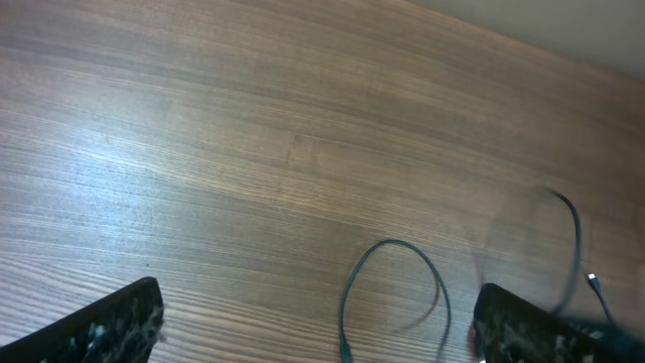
How far off is the surface at [527, 273] from whoever took this picture?
1) 100.9 cm
2) 46.7 cm
3) 470.1 cm
4) 217.8 cm
=> 2
Which is the more distant of the surface at [514, 179] and the surface at [109, 192]?
1) the surface at [514, 179]
2) the surface at [109, 192]
=> 1
So how far away from us is the surface at [597, 122] in this picture?
1) 109.4 cm
2) 56.5 cm
3) 211.8 cm
4) 29.2 cm
=> 2
Pick the farther one: the surface at [15, 287] or the surface at [556, 231].
1) the surface at [15, 287]
2) the surface at [556, 231]
=> 2
How far does the camera sit from the surface at [109, 254]?
1) 22.7 cm
2) 36.9 cm
=> 2
Could you work out the distance between the surface at [527, 273] and the surface at [109, 192]?
1) 191.3 cm
2) 350.9 cm
3) 104.3 cm
4) 56.8 cm
=> 4
The surface at [556, 231] to the surface at [15, 287], how far?
1) 70.2 cm
2) 143.5 cm
3) 16.8 cm
4) 34.3 cm
=> 1
